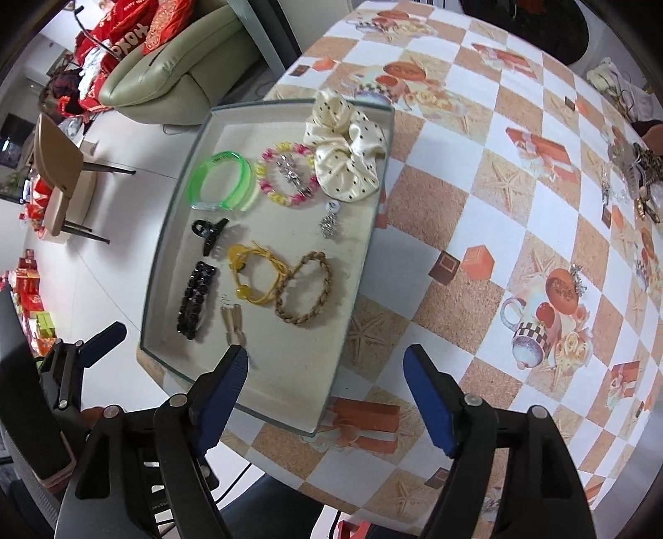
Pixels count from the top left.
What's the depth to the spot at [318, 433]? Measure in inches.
8.3 inches
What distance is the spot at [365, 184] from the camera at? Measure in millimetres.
201 millimetres
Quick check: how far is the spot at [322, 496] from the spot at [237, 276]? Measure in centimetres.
24.2 centimetres
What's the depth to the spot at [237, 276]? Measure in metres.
0.226 metres
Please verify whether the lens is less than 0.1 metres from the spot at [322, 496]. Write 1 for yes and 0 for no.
0
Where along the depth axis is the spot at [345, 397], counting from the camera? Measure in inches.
8.3 inches
